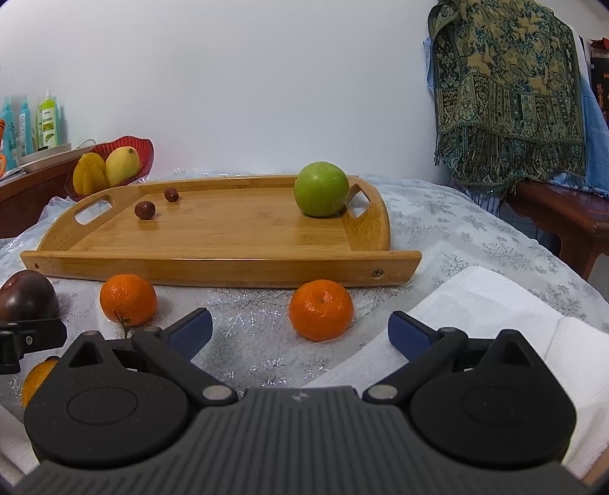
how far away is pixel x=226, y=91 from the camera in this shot about 25.0 in
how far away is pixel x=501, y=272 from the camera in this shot about 8.5 in
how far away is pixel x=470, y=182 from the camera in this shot about 22.1 in
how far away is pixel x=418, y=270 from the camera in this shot about 8.5 in
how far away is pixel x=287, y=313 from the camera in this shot about 7.0 in
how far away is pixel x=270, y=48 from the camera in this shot about 23.2 in
